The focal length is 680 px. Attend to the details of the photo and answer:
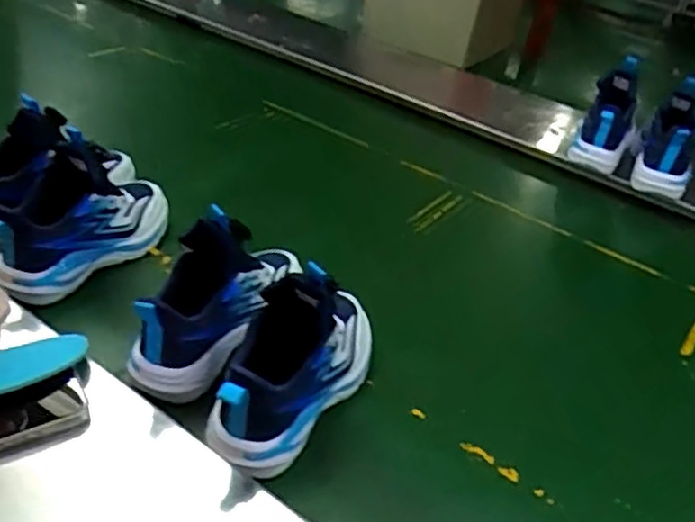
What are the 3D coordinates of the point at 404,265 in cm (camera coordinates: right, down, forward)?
(10.0, 0.7, 118.0)

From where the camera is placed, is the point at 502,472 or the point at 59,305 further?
the point at 59,305

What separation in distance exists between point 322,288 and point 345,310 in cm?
12.1

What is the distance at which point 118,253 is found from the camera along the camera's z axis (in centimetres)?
74.2

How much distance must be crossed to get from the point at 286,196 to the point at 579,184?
0.46 meters

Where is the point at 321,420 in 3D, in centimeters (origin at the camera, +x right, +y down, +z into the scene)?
(-2.3, 14.3, 60.7)

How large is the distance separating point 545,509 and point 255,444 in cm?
25.1

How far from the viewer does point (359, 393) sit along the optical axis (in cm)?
65.3

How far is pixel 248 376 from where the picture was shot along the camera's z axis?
1.671ft

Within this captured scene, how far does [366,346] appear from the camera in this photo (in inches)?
26.03

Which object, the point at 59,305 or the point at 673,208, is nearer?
the point at 59,305

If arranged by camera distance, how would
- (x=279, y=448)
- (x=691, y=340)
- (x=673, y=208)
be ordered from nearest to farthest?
(x=279, y=448)
(x=691, y=340)
(x=673, y=208)

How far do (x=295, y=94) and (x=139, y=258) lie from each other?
0.57 m

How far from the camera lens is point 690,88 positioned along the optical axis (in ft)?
3.20

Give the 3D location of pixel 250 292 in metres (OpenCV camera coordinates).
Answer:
(-0.092, 0.029, 0.641)

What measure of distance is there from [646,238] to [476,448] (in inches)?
23.04

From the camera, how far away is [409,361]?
70.4cm

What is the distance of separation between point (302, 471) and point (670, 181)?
0.72 meters

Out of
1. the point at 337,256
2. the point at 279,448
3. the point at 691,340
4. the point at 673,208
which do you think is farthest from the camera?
the point at 337,256

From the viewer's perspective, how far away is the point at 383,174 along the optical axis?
1.05 meters

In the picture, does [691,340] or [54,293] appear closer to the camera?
[54,293]

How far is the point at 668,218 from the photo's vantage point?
102.5 cm

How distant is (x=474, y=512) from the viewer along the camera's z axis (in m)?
0.57
